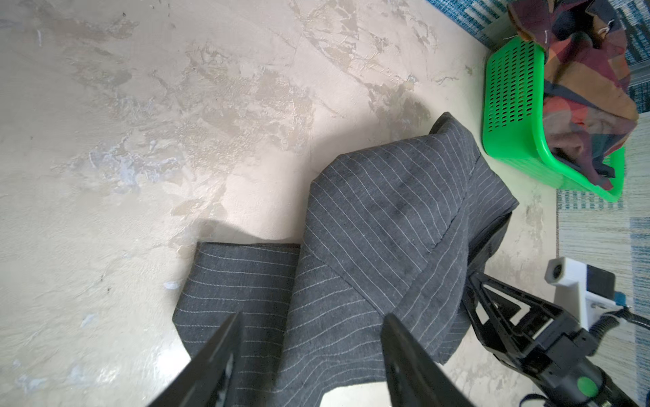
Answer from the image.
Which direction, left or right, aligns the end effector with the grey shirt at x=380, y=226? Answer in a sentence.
To bring the tool in line with the grey shirt at x=380, y=226, nudge it right.

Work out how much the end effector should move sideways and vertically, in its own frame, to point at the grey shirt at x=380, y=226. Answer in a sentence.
The in-plane displacement from the gripper axis to the grey shirt at x=380, y=226 amounts to 6.8 cm to the right and 3.5 cm down.

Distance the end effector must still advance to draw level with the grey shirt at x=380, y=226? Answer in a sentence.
Only counting the approach direction, the grey shirt at x=380, y=226 is forward of the fingertip plane by 12.4 cm.

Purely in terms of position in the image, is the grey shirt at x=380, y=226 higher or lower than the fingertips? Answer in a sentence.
The grey shirt at x=380, y=226 is higher in the image.

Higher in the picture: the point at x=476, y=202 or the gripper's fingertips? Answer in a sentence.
The point at x=476, y=202 is higher in the picture.

